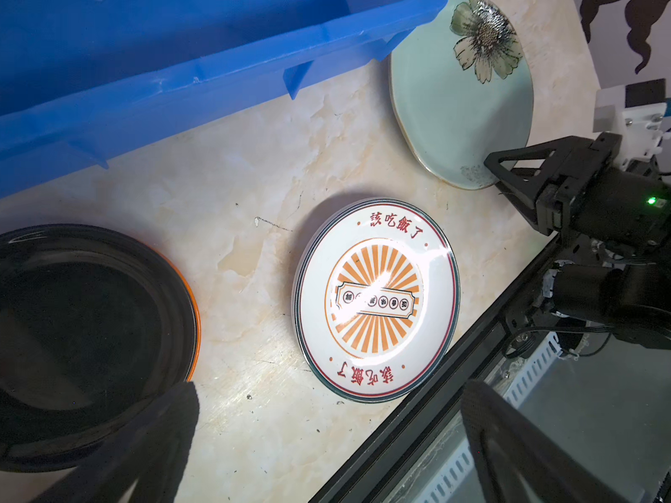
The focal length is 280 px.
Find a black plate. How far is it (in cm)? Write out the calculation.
Pixel: (50, 340)
Endpoints: (60, 224), (60, 469)
Apparent size = 469 - 224 = 245 px
Physical size ≈ 15.3 cm
Depth = focal length · physical size / apparent size = 280 · 15.3 / 245 = 17.5 cm
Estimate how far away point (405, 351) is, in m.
0.294
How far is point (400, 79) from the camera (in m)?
0.290
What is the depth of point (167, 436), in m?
0.080
